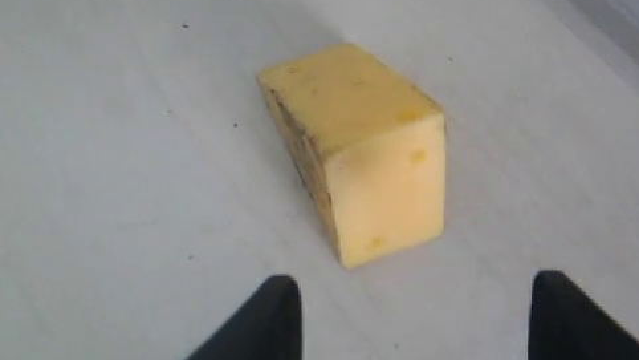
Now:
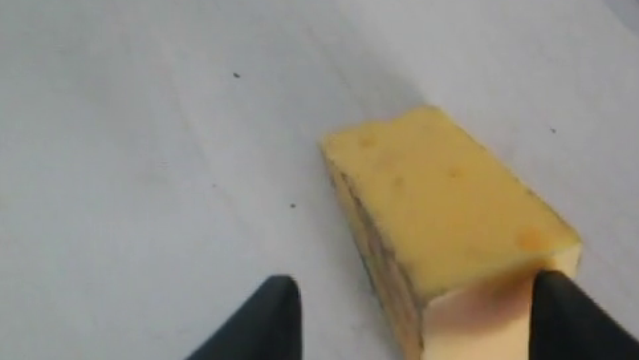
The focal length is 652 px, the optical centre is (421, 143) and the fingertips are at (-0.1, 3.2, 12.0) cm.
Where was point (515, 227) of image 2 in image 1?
[397, 109]
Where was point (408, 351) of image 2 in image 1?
[327, 218]
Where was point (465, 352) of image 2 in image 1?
[370, 210]
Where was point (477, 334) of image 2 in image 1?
[376, 191]
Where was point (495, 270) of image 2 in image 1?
[380, 134]
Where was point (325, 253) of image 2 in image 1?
[263, 158]
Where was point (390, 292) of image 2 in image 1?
[310, 174]
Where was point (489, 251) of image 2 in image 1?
[377, 124]
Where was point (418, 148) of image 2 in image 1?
[331, 65]
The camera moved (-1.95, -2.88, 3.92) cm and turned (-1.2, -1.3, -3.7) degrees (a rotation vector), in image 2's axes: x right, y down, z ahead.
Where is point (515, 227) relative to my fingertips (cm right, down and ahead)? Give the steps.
Match in image 1: (397, 109)
Lens distortion: small
With the camera's turn undone = (397, 109) rotated by (1.2, 1.3, 3.7) degrees = (414, 94)
Parallax in y = 94 − 227 = -133 px
Pixels from centre = 94 − 143 = -49 px
Depth = (focal length × move down − pixels from centre × move ahead) / parallax = (652 × (-2.88) − (-49) × 3.92) / (-133) = (-1877.76 − (-192.08)) / (-133) = -1685.68 / (-133) = 12.7 cm
Right of the camera = (x − centre x) × depth / focal length = (515 − 421) × 12.7 / 652 = 1.8 cm
Down from the camera = (y − centre y) × depth / focal length = (227 − 143) × 12.7 / 652 = 1.6 cm
From the fingertips = (right, down, depth) − fingertips = (1.8, 1.6, 12.7) − (-0.1, 3.2, 12.0) = (1.9, -1.6, 0.7) cm
Between the fingers? maybe
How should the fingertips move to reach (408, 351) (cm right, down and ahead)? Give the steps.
Match in image 1: (327, 218)
Lens distortion: small
With the camera's turn undone = (327, 218) rotated by (1.2, 1.3, 3.7) degrees = (338, 198)
Parallax in y = 198 − 351 = -153 px
Pixels from centre = 198 − 143 = 55 px
Depth = (focal length × move down − pixels from centre × move ahead) / parallax = (652 × (-2.88) − 55 × 3.92) / (-153) = (-1877.76 − 215.6) / (-153) = -2093.36 / (-153) = 13.7 cm
Right of the camera = (x − centre x) × depth / focal length = (408 − 421) × 13.7 / 652 = -0.3 cm
Down from the camera = (y − centre y) × depth / focal length = (351 − 143) × 13.7 / 652 = 4.4 cm
From the fingertips = (right, down, depth) − fingertips = (-0.3, 4.4, 13.7) − (-0.1, 3.2, 12.0) = (-0.2, 1.2, 1.7) cm
Between the fingers? maybe
